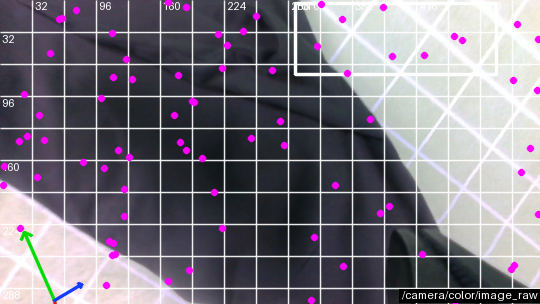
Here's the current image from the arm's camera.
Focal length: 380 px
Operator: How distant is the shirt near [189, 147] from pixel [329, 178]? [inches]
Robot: ~4.1 inches
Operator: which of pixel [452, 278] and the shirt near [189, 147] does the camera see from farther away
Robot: The shirt near [189, 147]
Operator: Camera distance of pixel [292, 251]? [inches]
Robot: ~11.2 inches
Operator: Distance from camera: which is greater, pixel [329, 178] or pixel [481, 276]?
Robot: Pixel [329, 178]
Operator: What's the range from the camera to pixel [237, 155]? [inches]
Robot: ~11.0 inches
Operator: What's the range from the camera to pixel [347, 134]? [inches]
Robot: ~11.2 inches
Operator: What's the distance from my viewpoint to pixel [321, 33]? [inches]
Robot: ~11.1 inches
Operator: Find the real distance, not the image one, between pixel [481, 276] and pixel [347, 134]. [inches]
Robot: ~8.1 inches
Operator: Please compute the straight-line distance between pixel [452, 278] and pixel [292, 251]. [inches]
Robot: ~8.1 inches
